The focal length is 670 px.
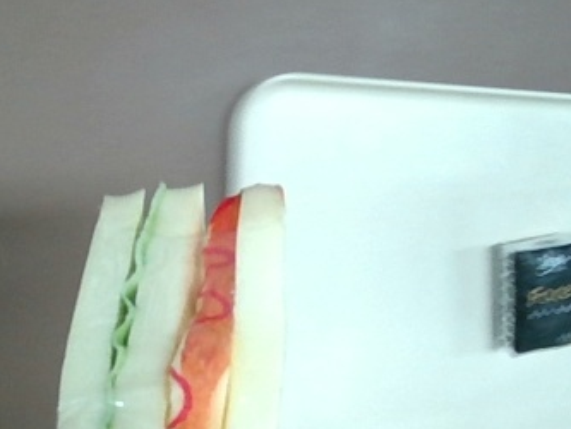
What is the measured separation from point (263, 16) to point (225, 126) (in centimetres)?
6.6

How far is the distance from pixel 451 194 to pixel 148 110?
201 mm

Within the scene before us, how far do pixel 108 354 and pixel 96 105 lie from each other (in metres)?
0.286

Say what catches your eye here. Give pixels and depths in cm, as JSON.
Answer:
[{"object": "small black box", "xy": [540, 294], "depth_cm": 44.9}, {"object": "cream tray", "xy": [383, 294], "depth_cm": 44.4}, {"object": "sandwich", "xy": [168, 414], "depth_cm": 11.9}]

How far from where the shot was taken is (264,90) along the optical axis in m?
0.409

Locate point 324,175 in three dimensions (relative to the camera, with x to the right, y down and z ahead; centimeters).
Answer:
(2.4, -2.3, 42.3)

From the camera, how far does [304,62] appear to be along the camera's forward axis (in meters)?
0.414

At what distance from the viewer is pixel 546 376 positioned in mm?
482

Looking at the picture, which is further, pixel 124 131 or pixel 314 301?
pixel 314 301

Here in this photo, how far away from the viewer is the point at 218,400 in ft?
0.397

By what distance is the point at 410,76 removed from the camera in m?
0.430

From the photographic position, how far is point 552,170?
462mm

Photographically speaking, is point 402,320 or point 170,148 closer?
point 170,148

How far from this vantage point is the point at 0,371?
39.3 centimetres

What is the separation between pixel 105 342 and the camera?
0.425 feet

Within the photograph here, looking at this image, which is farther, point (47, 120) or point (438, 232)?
point (438, 232)

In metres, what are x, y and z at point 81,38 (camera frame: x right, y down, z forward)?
(-0.115, -0.098, 0.383)
